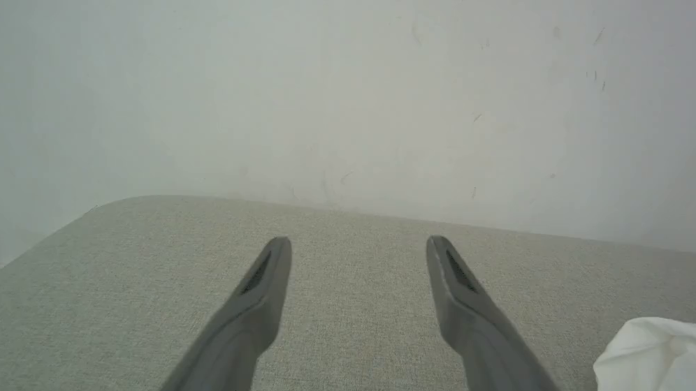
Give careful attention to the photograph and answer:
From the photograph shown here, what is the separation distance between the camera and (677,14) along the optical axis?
0.425 meters

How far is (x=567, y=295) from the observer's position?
1.058ft

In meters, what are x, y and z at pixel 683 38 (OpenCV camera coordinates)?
(0.475, -0.225, 0.438)

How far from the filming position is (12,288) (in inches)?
12.03

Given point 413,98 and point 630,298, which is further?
point 413,98

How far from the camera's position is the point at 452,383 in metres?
0.233

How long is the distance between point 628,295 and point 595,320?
7.0 centimetres

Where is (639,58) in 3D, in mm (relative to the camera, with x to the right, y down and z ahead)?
(420, -199, 457)

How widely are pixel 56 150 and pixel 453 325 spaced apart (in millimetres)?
774

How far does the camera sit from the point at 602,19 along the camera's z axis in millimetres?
441

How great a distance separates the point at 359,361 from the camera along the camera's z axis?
24.8cm

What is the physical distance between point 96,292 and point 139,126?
368 mm

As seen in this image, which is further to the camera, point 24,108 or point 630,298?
point 24,108

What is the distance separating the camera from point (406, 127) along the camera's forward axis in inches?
21.37

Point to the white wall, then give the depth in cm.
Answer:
(374,59), 50.0 cm

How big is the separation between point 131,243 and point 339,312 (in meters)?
0.246

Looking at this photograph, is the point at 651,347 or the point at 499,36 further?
the point at 499,36

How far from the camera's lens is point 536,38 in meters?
0.462
